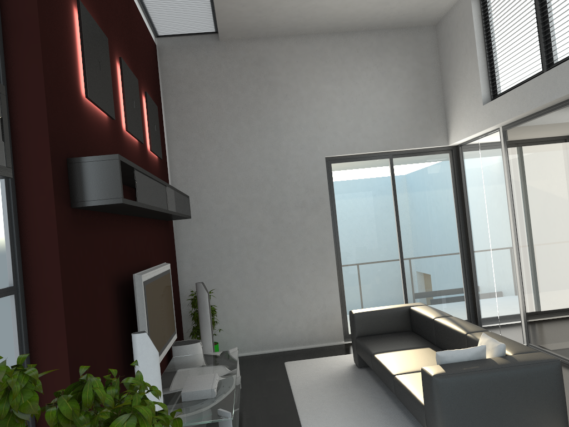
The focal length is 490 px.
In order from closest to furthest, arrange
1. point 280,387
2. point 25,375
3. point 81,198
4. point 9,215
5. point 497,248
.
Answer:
point 25,375
point 9,215
point 81,198
point 280,387
point 497,248

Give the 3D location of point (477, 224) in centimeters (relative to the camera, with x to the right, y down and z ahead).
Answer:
(273, 16, 698)

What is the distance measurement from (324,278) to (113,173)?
4546 mm

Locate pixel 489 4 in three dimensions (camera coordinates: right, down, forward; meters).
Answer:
(2.53, -2.58, 6.08)

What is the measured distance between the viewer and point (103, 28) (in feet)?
13.6

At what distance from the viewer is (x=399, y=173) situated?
289 inches

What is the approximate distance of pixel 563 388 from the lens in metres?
3.32

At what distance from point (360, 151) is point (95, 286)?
15.7 ft

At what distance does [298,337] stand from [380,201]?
2311 millimetres

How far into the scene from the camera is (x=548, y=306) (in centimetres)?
544

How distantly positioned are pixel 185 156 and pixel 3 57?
14.1ft

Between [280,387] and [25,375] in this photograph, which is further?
[280,387]

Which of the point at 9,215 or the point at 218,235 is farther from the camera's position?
the point at 218,235

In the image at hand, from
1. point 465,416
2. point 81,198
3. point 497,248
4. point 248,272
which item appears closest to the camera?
point 81,198

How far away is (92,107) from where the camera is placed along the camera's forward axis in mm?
3599

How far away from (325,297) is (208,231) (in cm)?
191

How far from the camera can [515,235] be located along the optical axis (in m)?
5.98

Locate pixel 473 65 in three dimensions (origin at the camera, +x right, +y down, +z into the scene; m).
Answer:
(2.41, -1.89, 6.28)

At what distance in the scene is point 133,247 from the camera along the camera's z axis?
14.6 feet

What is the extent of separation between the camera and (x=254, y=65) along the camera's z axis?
7.11 metres

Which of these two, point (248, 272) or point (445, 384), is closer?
point (445, 384)

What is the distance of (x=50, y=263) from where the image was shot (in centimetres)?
270

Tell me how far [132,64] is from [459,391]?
436 cm
